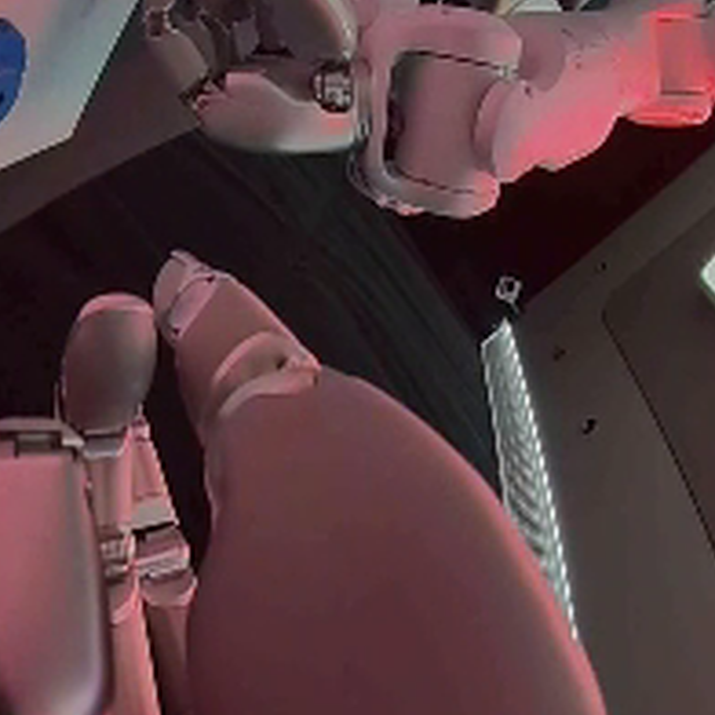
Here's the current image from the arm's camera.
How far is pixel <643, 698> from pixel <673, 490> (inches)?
25.1 in
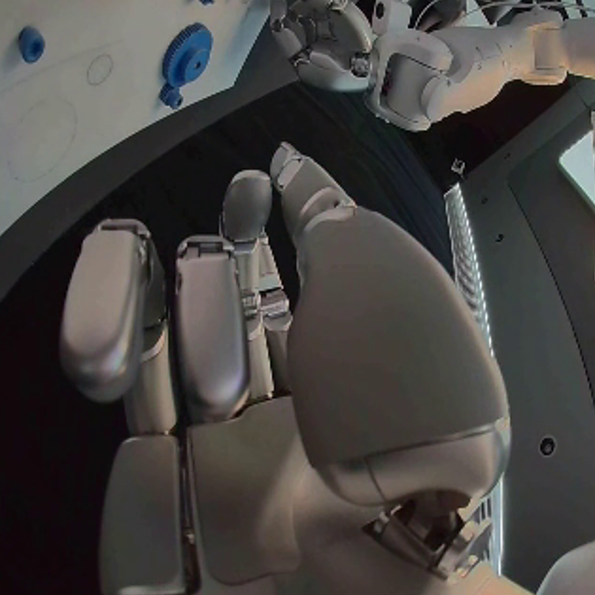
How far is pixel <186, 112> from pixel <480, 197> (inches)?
108.0 in
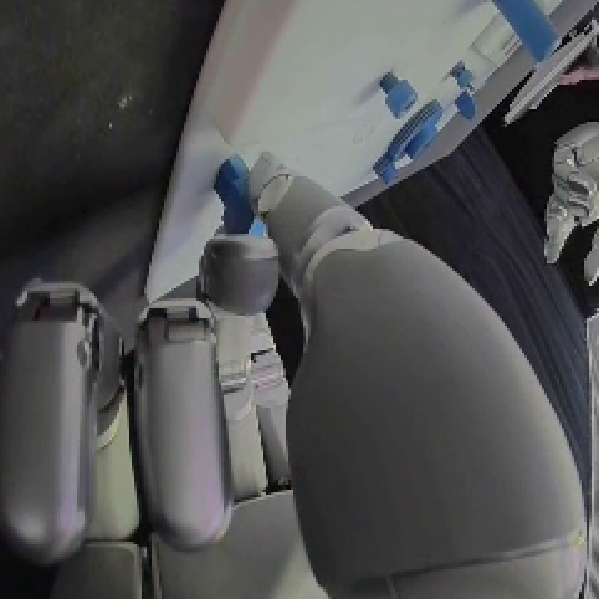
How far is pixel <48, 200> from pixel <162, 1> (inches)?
2.2 in
